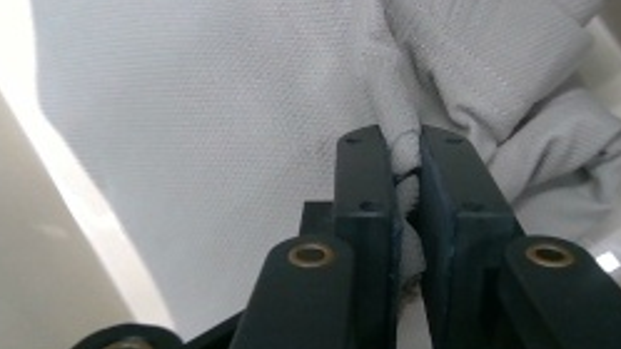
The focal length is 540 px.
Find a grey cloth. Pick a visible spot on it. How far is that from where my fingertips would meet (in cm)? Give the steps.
Where the fingertips would meet: pixel (385, 173), depth: about 10.8 cm
Grey cloth: pixel (245, 58), depth: about 11.8 cm
Forward = object depth - fingertip depth = 11.8 - 10.8 = 1.0 cm
Right of the fingertips: about -3.0 cm
Down from the fingertips: about -2.5 cm
Straight-line distance = sqrt(forward^2 + right^2 + down^2) = sqrt(1.0^2 + (-3.0)^2 + (-2.5)^2) = 4.0 cm
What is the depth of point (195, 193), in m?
0.125
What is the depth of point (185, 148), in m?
0.124
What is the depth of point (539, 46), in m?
0.103
